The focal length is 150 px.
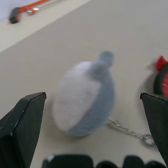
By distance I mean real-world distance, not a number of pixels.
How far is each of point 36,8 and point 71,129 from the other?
44.8 cm

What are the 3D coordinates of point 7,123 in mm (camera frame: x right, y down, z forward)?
(-33, 17, 62)

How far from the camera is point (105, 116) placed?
176 millimetres

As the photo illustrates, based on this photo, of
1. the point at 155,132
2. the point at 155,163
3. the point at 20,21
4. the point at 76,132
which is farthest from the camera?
the point at 20,21

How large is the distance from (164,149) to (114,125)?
0.303ft

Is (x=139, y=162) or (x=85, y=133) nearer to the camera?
(x=139, y=162)

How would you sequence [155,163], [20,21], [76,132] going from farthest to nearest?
1. [20,21]
2. [76,132]
3. [155,163]

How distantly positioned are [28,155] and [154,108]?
0.245 ft

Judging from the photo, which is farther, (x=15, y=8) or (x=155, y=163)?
(x=15, y=8)

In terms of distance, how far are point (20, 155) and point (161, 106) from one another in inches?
2.97

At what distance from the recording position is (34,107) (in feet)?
0.260

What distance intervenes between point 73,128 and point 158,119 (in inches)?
4.16

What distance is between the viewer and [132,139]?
0.509 ft

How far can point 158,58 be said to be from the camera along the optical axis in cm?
22.9

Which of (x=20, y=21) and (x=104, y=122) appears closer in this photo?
(x=104, y=122)

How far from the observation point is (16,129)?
0.197 ft

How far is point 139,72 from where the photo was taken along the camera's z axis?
21.5cm

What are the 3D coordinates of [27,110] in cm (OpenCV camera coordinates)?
(-2.7, 1.3, 7.0)

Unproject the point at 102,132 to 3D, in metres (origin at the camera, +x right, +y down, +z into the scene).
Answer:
(0.021, 0.056, 0.164)

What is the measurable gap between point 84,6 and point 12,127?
1.455ft

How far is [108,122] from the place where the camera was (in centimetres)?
17.1

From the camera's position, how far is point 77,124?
17.0 cm

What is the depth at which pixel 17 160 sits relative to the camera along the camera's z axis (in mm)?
64
